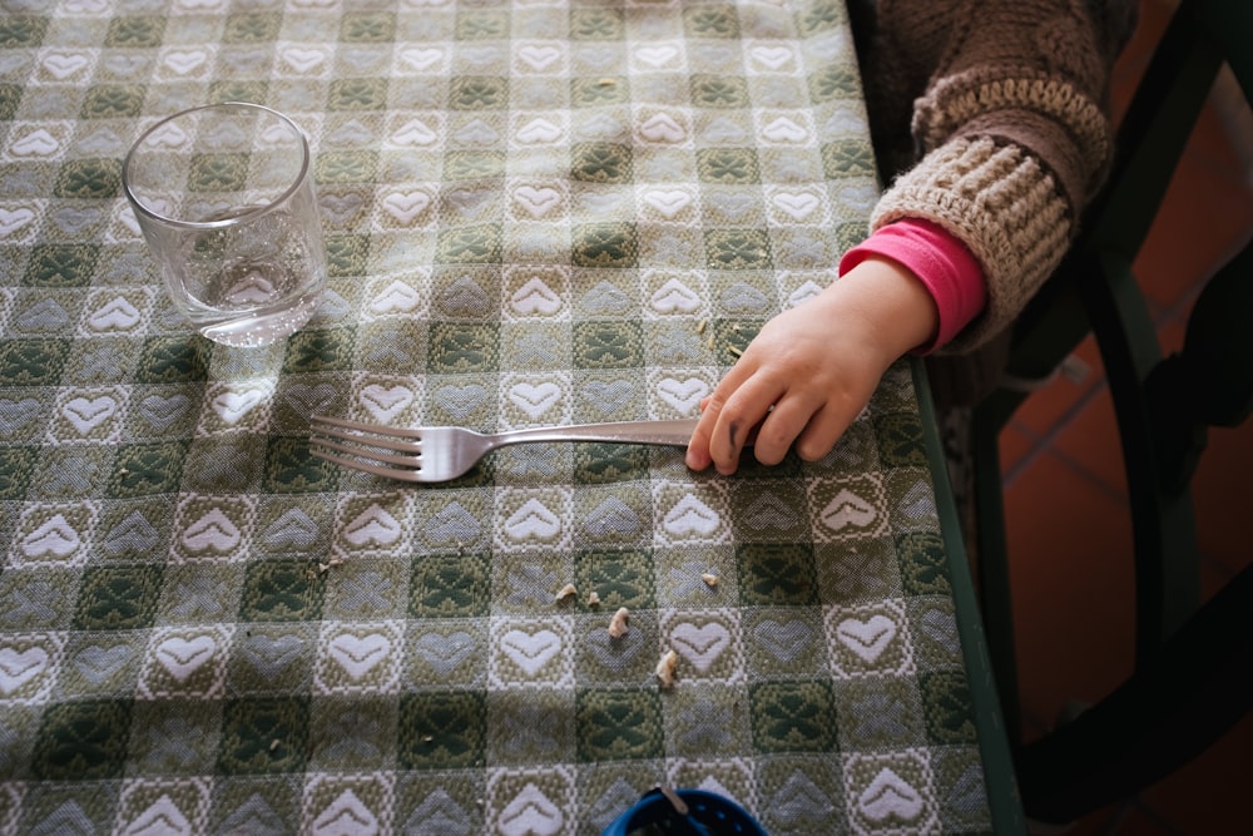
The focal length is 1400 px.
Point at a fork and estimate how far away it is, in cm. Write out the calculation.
Location: (460, 445)
Edges: (310, 449), (689, 434)
Size in the image = √((689 − 310)² + (449 − 434)²) = 379 px
Physical size ≈ 14.8 cm
Distance = focal length × physical size ÷ size in the image = 1400 × 14.8 ÷ 379 = 54.7 cm
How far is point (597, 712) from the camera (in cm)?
48.9
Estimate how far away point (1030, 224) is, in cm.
60.6
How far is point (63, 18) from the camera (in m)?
0.69
